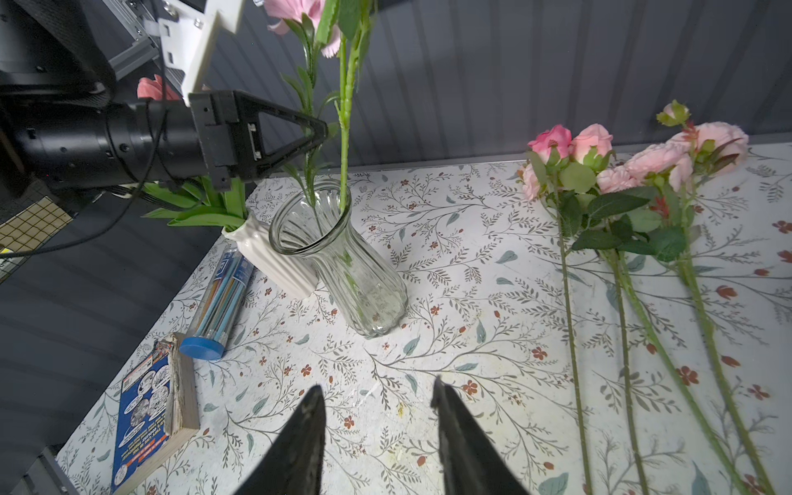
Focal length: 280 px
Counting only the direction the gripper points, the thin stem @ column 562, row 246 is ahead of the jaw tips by two hundred fifty-five millimetres.
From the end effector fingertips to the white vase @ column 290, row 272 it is four hundred two millimetres.
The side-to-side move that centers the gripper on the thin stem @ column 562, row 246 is two hundred twenty-six millimetres right.
